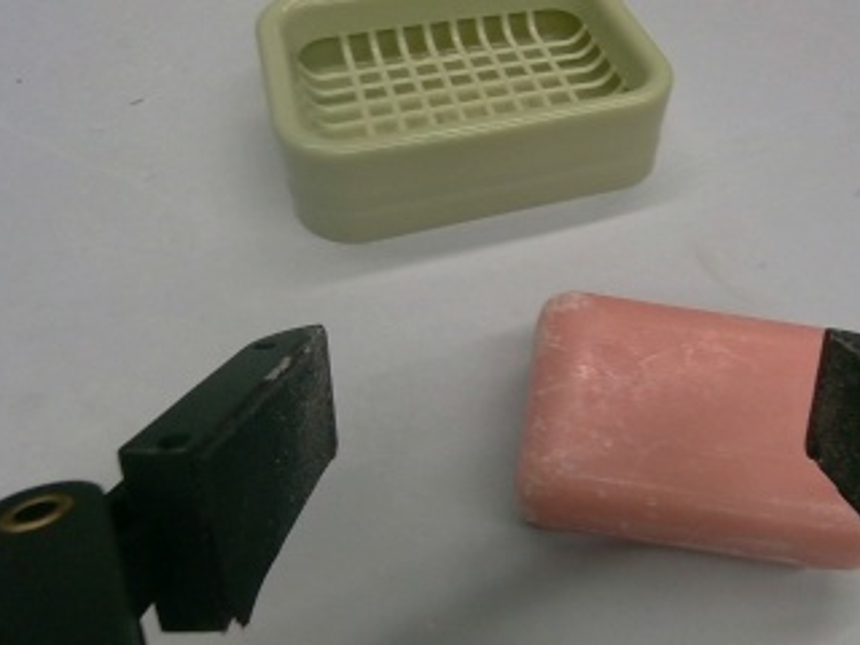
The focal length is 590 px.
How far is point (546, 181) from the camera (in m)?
0.18
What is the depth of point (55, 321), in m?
0.16
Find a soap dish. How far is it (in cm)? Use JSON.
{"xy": [506, 79], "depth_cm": 19.9}
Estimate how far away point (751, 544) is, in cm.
11.6
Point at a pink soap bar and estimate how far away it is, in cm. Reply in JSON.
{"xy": [665, 460], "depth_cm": 11.7}
